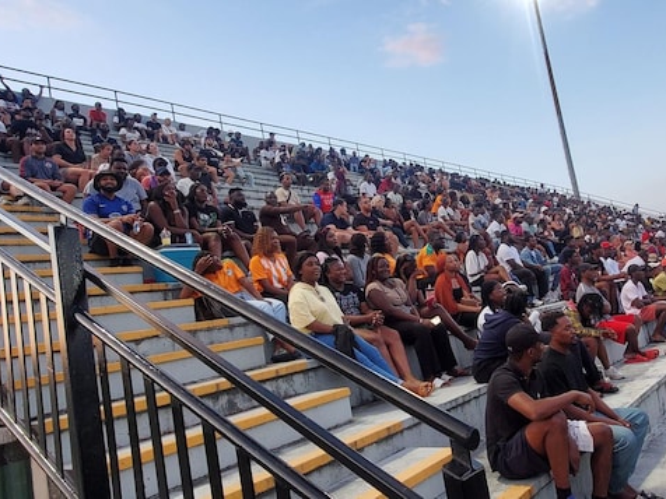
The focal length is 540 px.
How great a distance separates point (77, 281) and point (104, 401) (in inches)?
19.4

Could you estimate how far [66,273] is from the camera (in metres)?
2.19

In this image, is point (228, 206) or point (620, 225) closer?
point (228, 206)

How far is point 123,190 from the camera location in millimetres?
6687

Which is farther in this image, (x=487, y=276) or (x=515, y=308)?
(x=487, y=276)

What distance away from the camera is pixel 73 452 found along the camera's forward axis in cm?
213

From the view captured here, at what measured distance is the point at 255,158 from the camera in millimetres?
19388

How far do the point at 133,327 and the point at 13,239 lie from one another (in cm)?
189

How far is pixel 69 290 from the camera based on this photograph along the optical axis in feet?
7.21

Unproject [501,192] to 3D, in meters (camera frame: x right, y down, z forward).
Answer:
(8.04, -2.73, 25.60)

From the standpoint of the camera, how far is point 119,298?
2064mm

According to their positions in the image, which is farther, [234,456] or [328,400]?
[328,400]

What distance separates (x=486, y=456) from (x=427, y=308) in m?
2.35

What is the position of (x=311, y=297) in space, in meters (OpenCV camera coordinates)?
(-0.19, 0.43, 4.90)

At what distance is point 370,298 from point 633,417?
8.46 feet

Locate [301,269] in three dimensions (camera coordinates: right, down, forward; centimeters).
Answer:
(-29, 18, 509)

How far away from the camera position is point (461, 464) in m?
1.43

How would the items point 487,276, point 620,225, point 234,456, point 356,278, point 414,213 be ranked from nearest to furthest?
point 234,456 < point 356,278 < point 487,276 < point 414,213 < point 620,225

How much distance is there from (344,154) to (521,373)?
69.7 feet

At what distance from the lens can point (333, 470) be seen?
3.20 metres

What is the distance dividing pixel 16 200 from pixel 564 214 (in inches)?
821

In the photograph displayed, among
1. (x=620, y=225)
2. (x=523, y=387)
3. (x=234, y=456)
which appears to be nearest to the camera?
(x=234, y=456)

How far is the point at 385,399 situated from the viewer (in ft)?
4.89
